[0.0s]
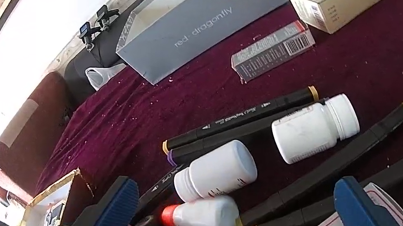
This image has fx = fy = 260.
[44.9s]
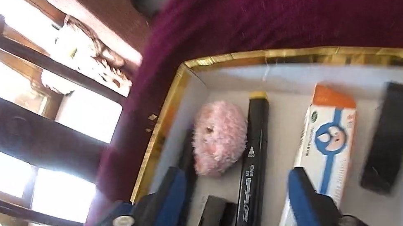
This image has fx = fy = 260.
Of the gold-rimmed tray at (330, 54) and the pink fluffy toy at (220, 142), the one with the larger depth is the pink fluffy toy.
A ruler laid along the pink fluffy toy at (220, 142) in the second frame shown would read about 5.5 centimetres.
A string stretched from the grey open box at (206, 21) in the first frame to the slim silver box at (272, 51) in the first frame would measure 15.1 centimetres.
